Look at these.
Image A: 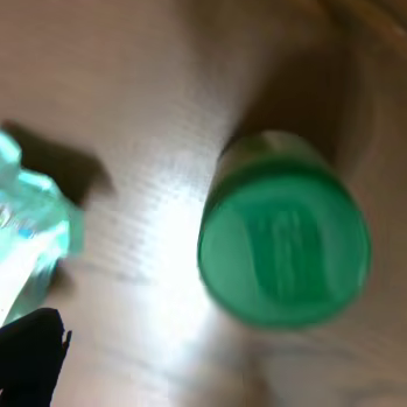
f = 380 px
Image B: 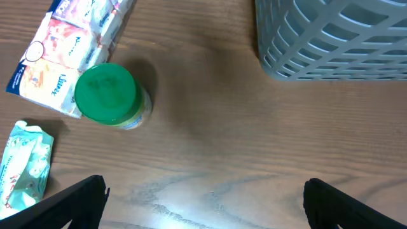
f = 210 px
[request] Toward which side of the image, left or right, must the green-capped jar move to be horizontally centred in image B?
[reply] right
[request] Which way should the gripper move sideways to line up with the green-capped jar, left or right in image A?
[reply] right
